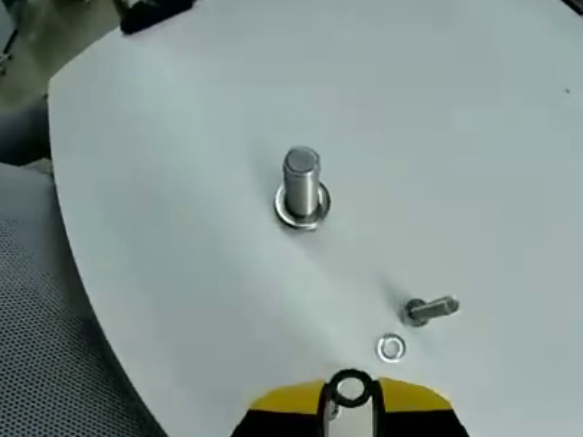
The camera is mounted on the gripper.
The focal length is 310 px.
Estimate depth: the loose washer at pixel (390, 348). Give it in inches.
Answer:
Its depth is about 7.0 in.
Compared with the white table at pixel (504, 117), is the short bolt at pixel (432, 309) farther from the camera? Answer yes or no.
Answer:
no
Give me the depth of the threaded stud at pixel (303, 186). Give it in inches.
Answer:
Close to 6.5 in.
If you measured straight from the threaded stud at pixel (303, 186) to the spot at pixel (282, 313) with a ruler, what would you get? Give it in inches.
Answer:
About 3.3 in apart.
